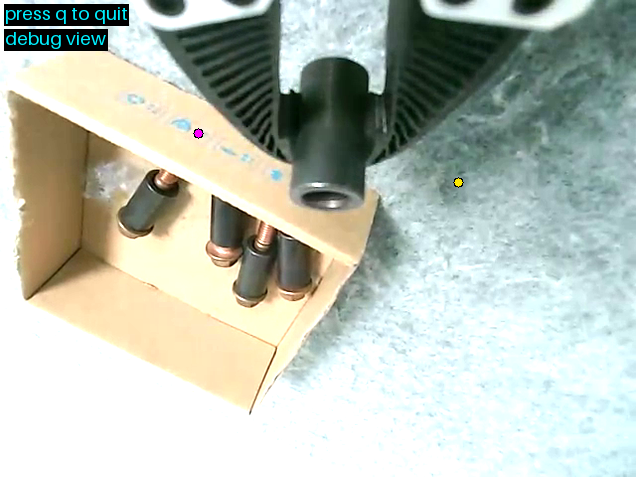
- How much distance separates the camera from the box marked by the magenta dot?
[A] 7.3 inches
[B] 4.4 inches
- [A] 7.3 inches
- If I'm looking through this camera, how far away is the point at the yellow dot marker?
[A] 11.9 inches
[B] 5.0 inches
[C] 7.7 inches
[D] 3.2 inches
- [C] 7.7 inches
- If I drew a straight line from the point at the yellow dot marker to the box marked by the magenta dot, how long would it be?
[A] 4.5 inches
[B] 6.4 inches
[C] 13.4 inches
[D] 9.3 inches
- [A] 4.5 inches
